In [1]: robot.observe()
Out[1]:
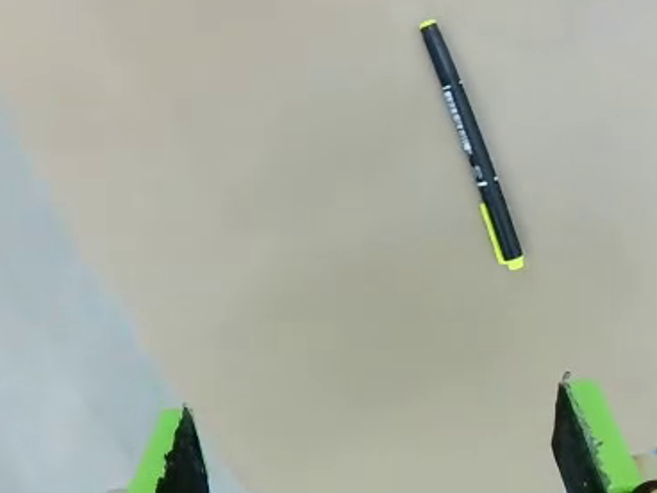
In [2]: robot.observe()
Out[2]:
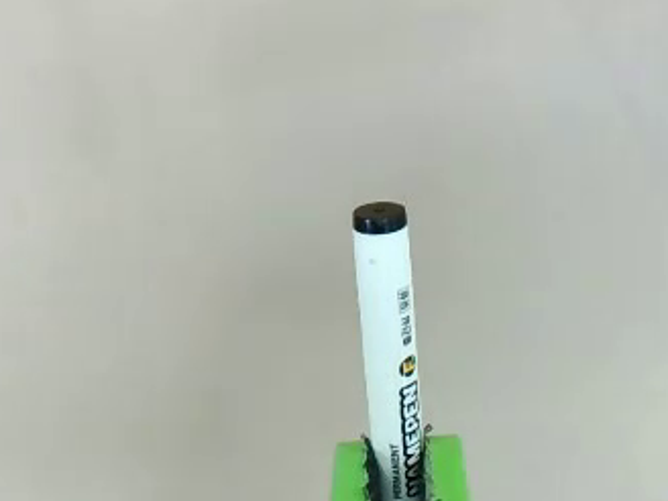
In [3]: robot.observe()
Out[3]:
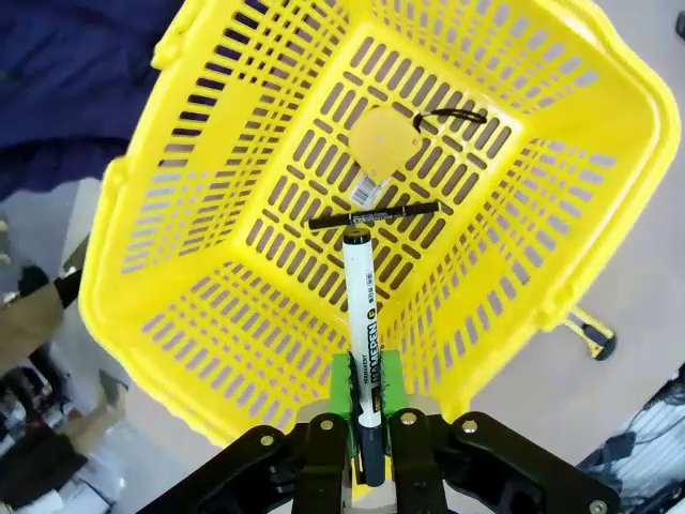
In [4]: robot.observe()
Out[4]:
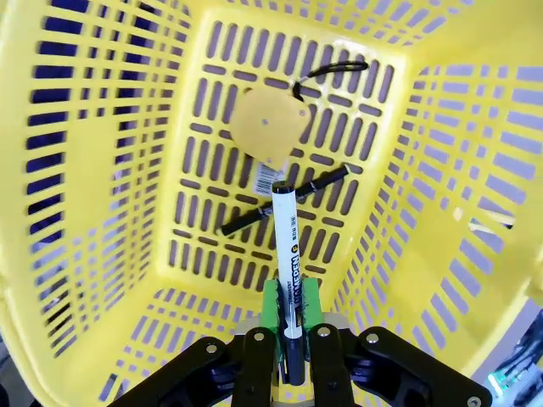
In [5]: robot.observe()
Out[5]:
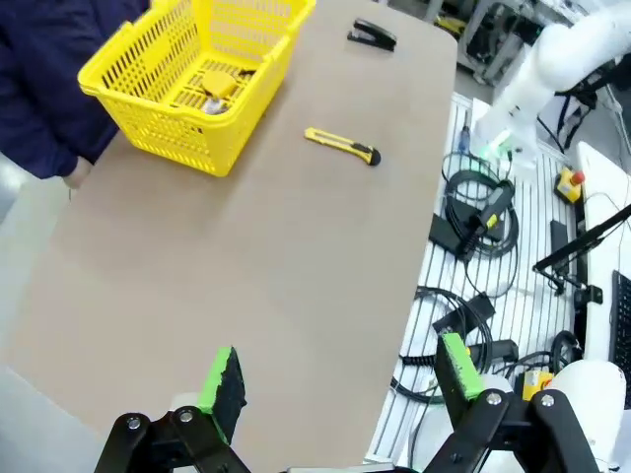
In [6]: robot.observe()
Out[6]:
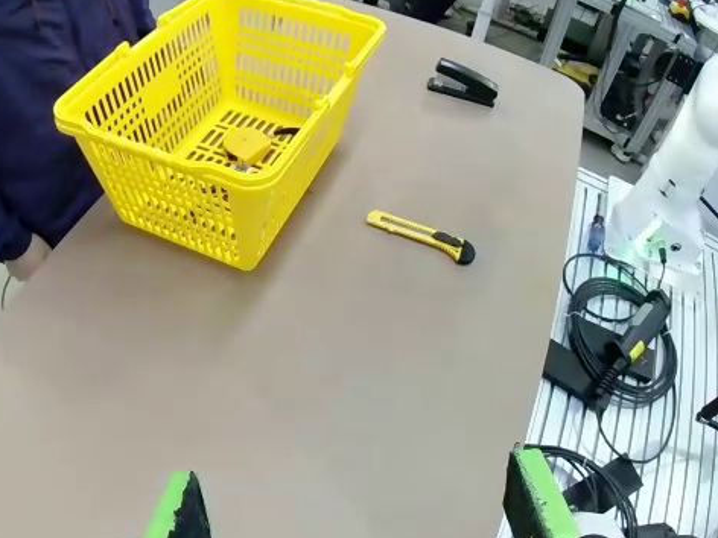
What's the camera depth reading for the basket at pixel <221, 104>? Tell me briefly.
The basket at pixel <221, 104> sits 78.8 cm from the camera.
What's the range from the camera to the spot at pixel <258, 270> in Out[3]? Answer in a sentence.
As far as I can tell, the spot at pixel <258, 270> in Out[3] is 41.2 cm from the camera.
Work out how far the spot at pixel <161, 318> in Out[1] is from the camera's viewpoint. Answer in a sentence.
The z-distance from the camera to the spot at pixel <161, 318> in Out[1] is 38.6 cm.
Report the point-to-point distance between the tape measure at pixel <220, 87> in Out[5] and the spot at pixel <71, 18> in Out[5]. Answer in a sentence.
Measured in 3D, the distance from the tape measure at pixel <220, 87> in Out[5] to the spot at pixel <71, 18> in Out[5] is 33.4 cm.
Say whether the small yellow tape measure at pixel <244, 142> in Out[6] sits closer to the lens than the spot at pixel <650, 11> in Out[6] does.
Yes.
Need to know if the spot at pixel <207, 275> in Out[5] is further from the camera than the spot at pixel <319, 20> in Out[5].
No.
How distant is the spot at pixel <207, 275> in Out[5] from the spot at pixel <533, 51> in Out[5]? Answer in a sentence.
Measured in 3D, the distance from the spot at pixel <533, 51> in Out[5] to the spot at pixel <207, 275> in Out[5] is 82.9 cm.
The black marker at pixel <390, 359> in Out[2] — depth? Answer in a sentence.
The black marker at pixel <390, 359> in Out[2] appears at a camera distance of 12.8 cm.
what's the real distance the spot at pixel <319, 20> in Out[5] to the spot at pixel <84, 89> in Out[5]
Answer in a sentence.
The estimated distance from the spot at pixel <84, 89> in Out[5] to the spot at pixel <319, 20> in Out[5] is 62.6 cm.
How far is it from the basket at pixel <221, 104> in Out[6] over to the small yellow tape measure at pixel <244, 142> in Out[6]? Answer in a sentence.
The direct distance between the basket at pixel <221, 104> in Out[6] and the small yellow tape measure at pixel <244, 142> in Out[6] works out to 11.1 cm.
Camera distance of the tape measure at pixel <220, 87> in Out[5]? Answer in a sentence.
The distance from the camera to the tape measure at pixel <220, 87> in Out[5] is 61.9 cm.
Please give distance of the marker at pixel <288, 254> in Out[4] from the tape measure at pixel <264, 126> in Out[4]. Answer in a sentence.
Measured in 3D, the distance from the marker at pixel <288, 254> in Out[4] to the tape measure at pixel <264, 126> in Out[4] is 13.4 cm.
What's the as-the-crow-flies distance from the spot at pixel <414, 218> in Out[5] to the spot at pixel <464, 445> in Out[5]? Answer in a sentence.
In the real scene, the spot at pixel <414, 218> in Out[5] and the spot at pixel <464, 445> in Out[5] are separated by 55.9 cm, point to point.
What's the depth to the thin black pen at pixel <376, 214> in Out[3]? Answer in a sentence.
The estimated depth of the thin black pen at pixel <376, 214> in Out[3] from the camera is 36.3 cm.
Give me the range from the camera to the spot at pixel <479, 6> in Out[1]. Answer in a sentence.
The spot at pixel <479, 6> in Out[1] sits 30.7 cm from the camera.
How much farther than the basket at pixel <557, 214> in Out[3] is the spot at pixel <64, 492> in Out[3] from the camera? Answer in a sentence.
Along the optical axis, the spot at pixel <64, 492> in Out[3] is offset behind the basket at pixel <557, 214> in Out[3] by 212.6 cm.
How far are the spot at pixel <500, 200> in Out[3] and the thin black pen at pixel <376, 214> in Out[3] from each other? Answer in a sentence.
Going straight from the spot at pixel <500, 200> in Out[3] to the thin black pen at pixel <376, 214> in Out[3] covers 11.7 cm.
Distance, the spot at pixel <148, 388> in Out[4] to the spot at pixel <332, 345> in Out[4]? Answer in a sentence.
The direct distance between the spot at pixel <148, 388> in Out[4] and the spot at pixel <332, 345> in Out[4] works out to 6.1 cm.
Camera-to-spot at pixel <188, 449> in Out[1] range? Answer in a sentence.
Along the camera's viewing axis, the spot at pixel <188, 449> in Out[1] is 13.3 cm out.
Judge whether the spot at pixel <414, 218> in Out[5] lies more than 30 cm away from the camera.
Yes.
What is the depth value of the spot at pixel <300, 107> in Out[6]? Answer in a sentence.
The camera is separated from the spot at pixel <300, 107> in Out[6] by 77.3 cm.
